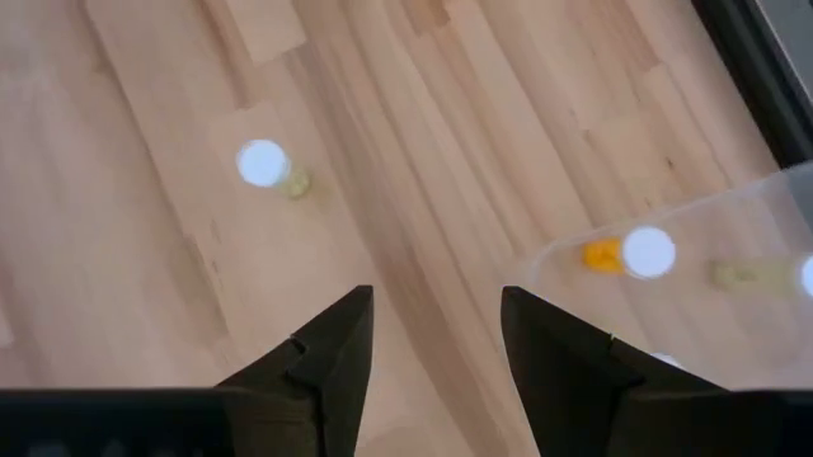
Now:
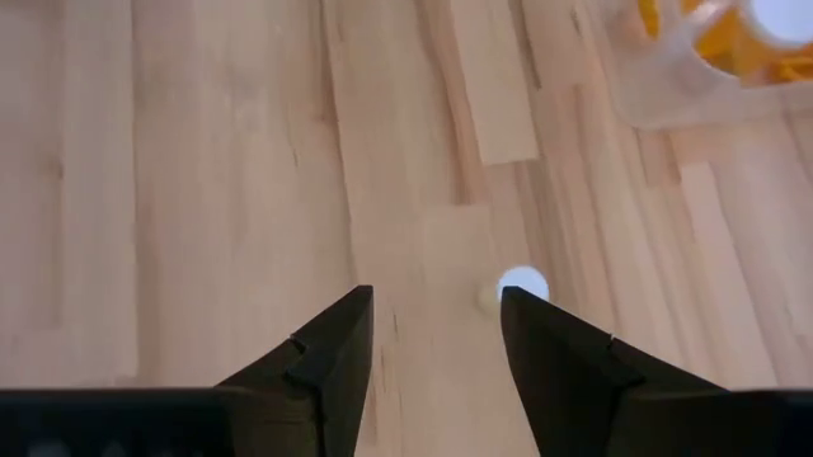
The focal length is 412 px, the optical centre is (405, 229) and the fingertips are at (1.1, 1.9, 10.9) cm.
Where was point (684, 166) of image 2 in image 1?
[449, 4]
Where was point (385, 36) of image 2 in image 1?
out of view
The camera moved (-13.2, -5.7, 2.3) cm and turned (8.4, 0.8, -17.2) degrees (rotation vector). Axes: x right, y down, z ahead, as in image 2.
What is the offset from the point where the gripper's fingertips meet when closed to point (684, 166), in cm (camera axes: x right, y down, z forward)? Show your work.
In image 1: (449, 4)
Lens distortion: small
Without the rotation = (449, 4) rotated by (-8.4, -0.8, 17.2) degrees = (493, 97)
Shift in x = 493 - 684 = -191 px
Pixels from centre = 493 - 405 = 88 px
Depth = (focal length × move right - pixels from centre × move ahead) / shift = (412 × (-13.2) - 88 × 2.3) / (-191) = (-5438.4 - 202.4) / (-191) = -5640.8 / (-191) = 29.5 cm
Right of the camera ≈ 20.2 cm
Down from the camera ≈ -4.5 cm
From the fingertips = (right, down, depth) - fingertips = (20.2, -4.5, 29.5) - (1.1, 1.9, 10.9) = (19.1, -6.4, 18.6) cm
Between the fingers? no
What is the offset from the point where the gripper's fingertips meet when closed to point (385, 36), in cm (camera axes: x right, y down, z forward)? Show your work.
In image 1: out of view, so can't triangulate
Depth by eye ≈ 30.5 cm
Right of the camera = (x - centre x) × depth / focal length = (385 - 405) × 30.5 / 412 = -1.5 cm
Down from the camera = (y - centre y) × depth / focal length = (36 - 229) × 30.5 / 412 = -14.3 cm
From the fingertips = (right, down, depth) - fingertips = (-1.5, -14.3, 30.5) - (1.1, 1.9, 10.9) = (-2.6, -16.2, 19.6) cm
Between the fingers? no
